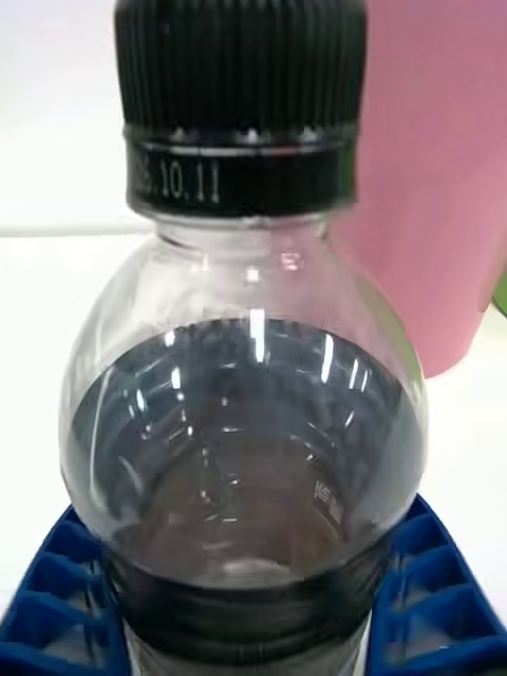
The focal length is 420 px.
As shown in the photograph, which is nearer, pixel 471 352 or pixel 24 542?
pixel 24 542

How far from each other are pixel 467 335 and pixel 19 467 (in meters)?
0.27

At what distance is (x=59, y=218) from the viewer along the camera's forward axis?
0.44 meters

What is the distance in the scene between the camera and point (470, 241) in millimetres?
201

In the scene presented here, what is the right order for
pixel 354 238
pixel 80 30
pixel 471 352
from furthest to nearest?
1. pixel 80 30
2. pixel 471 352
3. pixel 354 238

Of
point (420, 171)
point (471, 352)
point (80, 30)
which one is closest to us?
point (420, 171)

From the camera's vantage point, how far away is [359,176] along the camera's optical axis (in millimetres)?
191

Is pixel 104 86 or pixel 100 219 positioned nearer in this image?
pixel 104 86

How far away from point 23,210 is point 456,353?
1.437ft

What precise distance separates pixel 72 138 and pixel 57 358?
23.6cm

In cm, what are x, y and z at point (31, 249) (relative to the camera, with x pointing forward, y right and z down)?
(41.7, -22.3, -9.1)

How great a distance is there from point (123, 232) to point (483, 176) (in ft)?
1.19

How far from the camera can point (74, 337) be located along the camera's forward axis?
302 mm

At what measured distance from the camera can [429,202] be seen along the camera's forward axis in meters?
0.19

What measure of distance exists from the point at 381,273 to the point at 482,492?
11.8 centimetres

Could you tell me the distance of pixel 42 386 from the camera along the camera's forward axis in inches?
10.27

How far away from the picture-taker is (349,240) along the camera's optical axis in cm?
21.1

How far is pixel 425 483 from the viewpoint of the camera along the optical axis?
202 millimetres

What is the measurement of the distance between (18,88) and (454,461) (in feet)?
1.49

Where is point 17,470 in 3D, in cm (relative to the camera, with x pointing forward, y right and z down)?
(20.9, -11.9, 6.6)

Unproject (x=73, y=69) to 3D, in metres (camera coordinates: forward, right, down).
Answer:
(0.359, -0.156, -0.236)

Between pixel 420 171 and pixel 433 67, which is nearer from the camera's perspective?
pixel 433 67

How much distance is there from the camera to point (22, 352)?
28.9cm
